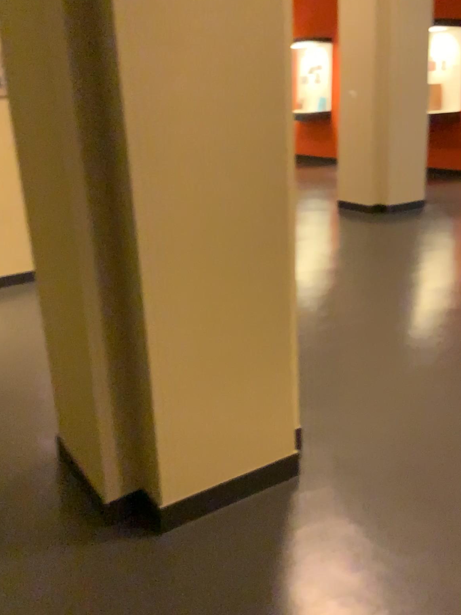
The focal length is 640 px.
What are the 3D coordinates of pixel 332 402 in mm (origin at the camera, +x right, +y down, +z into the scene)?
(467, 433, 2942)

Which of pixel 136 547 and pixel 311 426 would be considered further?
pixel 311 426

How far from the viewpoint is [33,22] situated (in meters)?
1.66

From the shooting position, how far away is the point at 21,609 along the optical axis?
1.85 metres

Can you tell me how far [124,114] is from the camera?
1.71 metres

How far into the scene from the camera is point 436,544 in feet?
6.60

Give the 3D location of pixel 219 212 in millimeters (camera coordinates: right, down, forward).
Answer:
(-33, -292, 1953)

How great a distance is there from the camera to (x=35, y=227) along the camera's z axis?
1955mm

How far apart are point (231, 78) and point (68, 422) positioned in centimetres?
131

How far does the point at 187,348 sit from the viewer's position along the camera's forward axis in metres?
2.01

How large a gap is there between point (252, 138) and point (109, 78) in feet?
1.55

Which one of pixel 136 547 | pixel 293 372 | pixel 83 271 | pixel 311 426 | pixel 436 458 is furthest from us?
pixel 311 426

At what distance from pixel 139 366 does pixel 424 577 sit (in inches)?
40.8

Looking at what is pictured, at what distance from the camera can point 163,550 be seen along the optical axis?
6.70 feet

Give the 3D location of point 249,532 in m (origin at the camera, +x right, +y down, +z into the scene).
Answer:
(0.06, 0.73, 2.10)

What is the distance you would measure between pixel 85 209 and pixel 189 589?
1146 mm

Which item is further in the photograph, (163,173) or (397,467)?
(397,467)

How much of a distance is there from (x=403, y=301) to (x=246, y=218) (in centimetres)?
241

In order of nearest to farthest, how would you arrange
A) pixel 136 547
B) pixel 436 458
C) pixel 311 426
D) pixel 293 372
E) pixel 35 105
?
1. pixel 35 105
2. pixel 136 547
3. pixel 293 372
4. pixel 436 458
5. pixel 311 426

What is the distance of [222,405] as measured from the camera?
214cm

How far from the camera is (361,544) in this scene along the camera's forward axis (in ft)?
6.65

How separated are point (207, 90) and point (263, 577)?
1.44 meters

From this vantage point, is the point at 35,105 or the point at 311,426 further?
the point at 311,426
